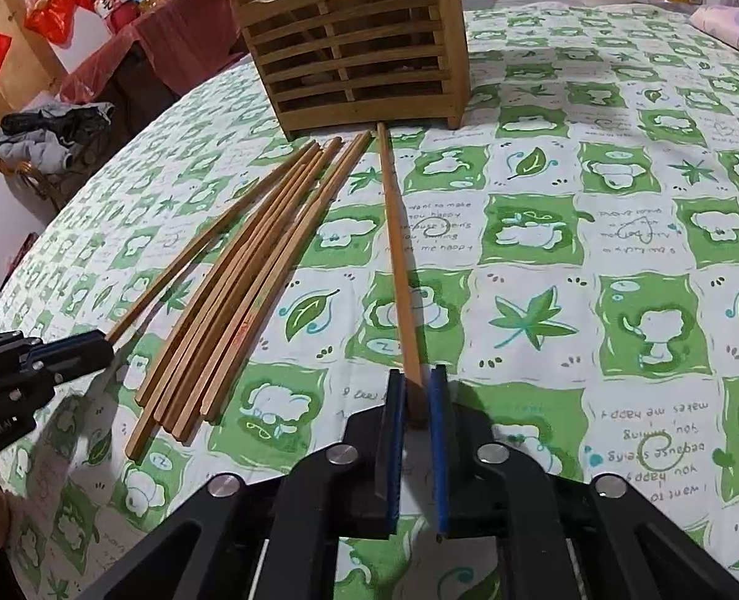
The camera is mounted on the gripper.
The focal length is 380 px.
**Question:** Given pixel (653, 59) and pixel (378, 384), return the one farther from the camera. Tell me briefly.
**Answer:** Pixel (653, 59), I'd say.

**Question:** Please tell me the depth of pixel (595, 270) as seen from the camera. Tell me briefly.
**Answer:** Roughly 5.1 inches.

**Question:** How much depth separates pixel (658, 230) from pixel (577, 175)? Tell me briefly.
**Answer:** Roughly 1.3 inches farther from the camera.

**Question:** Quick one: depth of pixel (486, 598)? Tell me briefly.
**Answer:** Approximately 3.1 inches.

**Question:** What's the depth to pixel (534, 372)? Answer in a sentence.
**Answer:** It's roughly 4.5 inches from the lens.

